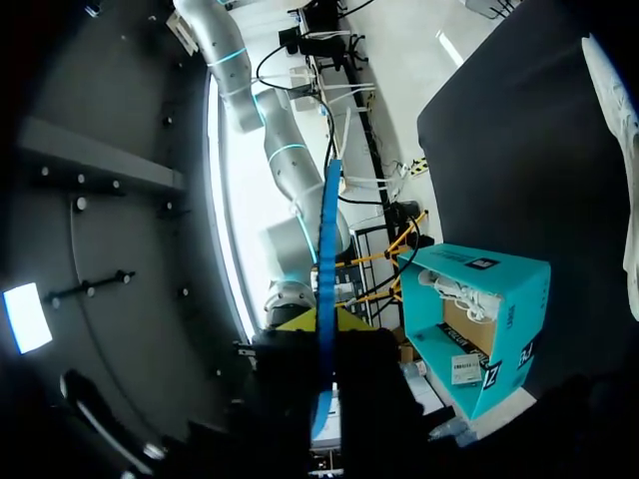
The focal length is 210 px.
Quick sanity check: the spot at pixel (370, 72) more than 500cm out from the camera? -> no
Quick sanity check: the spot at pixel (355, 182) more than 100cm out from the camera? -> yes
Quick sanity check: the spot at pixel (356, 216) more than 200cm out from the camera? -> yes
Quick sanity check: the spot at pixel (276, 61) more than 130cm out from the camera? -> yes
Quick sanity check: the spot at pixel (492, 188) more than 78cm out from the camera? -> no
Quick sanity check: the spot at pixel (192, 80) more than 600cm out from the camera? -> no
